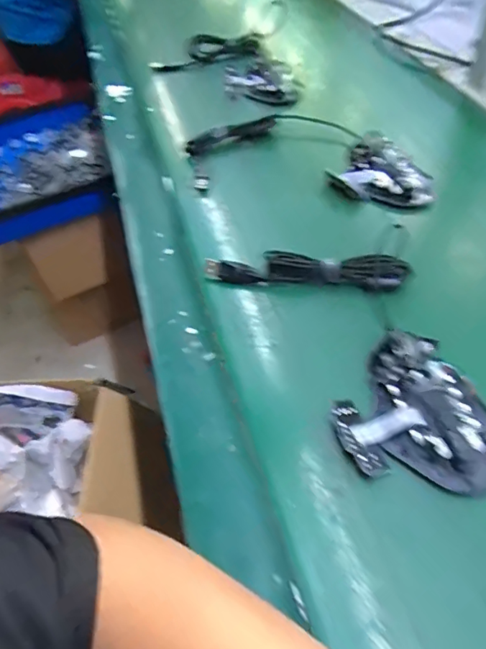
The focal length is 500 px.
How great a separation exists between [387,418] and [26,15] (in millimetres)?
1489

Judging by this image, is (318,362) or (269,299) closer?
(318,362)

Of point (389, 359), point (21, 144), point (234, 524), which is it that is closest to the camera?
point (234, 524)

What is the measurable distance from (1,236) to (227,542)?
0.940m

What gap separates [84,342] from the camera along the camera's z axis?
135.9 cm

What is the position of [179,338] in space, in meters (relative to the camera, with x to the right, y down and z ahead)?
(-0.050, 0.011, 0.396)

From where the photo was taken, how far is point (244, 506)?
12.07 inches

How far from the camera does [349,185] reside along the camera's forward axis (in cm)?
50.1

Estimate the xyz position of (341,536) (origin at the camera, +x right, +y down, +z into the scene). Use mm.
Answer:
(58, 124, 296)

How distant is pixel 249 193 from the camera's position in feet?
1.763

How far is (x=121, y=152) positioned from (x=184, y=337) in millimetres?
301

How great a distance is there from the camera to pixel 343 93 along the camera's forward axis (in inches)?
27.99

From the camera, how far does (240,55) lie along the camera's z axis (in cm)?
72.7

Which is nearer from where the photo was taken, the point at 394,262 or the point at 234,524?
the point at 234,524

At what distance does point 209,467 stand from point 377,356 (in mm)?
139

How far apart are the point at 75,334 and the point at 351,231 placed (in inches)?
39.88

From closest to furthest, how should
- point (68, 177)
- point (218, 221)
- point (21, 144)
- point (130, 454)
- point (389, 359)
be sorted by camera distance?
1. point (389, 359)
2. point (218, 221)
3. point (130, 454)
4. point (68, 177)
5. point (21, 144)

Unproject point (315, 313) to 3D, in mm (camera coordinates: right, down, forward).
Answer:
(59, -9, 410)

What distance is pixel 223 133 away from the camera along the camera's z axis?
0.584m

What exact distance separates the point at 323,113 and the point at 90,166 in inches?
25.48

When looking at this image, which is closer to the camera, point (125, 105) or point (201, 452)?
point (201, 452)

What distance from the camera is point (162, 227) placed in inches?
19.82

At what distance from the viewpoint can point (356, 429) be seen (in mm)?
326
